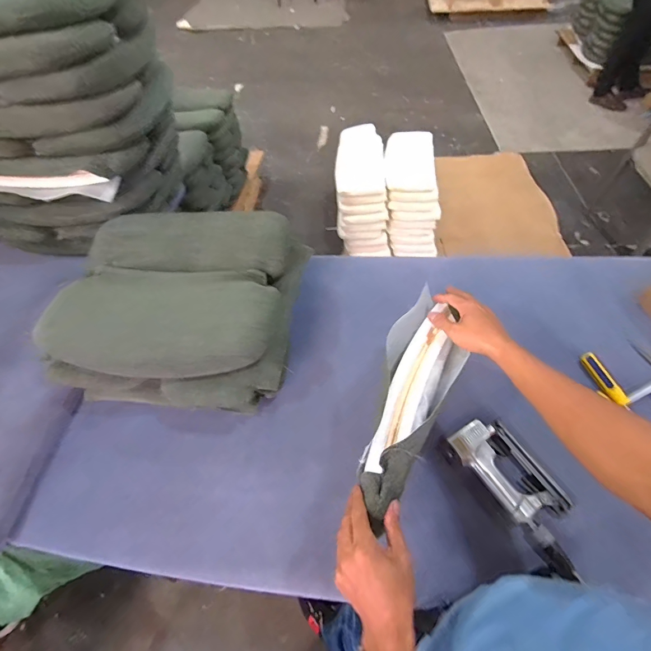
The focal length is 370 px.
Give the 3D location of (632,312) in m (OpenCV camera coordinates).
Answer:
(0.690, -0.030, 0.837)

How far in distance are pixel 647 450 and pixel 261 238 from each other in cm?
70.4

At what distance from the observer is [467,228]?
6.315 ft

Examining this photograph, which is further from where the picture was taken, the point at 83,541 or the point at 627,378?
the point at 627,378

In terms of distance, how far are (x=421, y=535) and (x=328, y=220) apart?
6.301ft

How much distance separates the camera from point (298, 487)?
689 mm

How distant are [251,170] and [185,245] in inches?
71.75

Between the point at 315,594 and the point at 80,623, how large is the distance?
111.5cm

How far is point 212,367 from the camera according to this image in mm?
640

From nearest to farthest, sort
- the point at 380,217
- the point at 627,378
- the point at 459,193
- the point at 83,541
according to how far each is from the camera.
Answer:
1. the point at 83,541
2. the point at 627,378
3. the point at 380,217
4. the point at 459,193

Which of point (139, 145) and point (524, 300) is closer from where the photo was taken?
point (524, 300)

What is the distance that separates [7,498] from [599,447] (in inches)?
37.47

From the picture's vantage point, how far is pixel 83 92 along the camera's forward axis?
2.448ft

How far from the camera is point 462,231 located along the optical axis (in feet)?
6.296

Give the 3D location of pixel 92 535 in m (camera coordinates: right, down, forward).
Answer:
(-0.399, 0.360, 0.637)

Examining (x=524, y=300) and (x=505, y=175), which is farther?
(x=505, y=175)

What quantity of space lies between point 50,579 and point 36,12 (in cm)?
119.9

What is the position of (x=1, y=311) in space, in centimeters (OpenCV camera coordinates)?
(-82.0, -3.5, 94.2)

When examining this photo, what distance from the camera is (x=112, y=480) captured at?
0.660 meters

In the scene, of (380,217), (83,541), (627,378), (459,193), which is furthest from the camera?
(459,193)

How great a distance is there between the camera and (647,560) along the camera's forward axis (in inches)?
24.18

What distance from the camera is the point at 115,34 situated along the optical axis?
0.797m

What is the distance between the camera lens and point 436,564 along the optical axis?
0.617 metres
